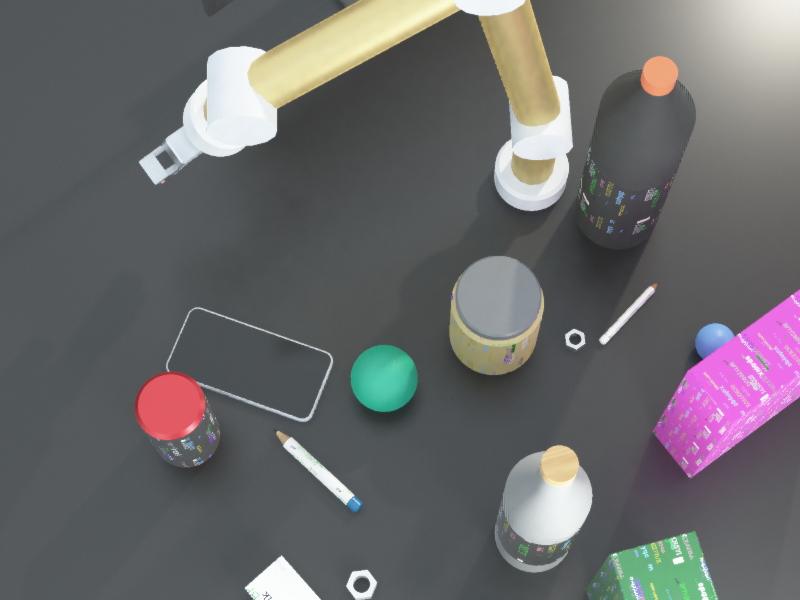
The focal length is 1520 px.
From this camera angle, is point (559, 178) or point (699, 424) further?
point (559, 178)

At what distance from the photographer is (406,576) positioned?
1486 millimetres

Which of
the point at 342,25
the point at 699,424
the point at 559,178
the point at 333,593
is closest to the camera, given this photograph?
the point at 342,25

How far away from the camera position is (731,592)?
1.477m

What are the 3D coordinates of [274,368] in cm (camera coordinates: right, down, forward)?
(-12.7, 7.0, 154.8)

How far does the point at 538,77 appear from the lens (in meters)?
1.367

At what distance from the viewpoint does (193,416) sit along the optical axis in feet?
4.643

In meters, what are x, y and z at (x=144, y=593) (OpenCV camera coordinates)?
(-0.249, 0.286, 1.483)

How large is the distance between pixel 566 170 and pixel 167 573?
0.576 meters

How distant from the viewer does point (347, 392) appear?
5.078 feet

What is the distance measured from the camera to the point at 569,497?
127.5 cm

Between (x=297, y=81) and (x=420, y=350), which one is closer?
(x=297, y=81)

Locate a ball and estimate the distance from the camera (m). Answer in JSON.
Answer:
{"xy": [384, 378], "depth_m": 1.484}

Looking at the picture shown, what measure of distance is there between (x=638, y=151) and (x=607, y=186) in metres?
0.095

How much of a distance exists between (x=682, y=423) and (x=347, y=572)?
0.355 m

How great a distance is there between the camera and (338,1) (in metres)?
1.697

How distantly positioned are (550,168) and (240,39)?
38.4cm

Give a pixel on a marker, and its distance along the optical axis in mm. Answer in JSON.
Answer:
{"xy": [320, 472], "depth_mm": 1508}

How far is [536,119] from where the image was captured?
1.437 meters
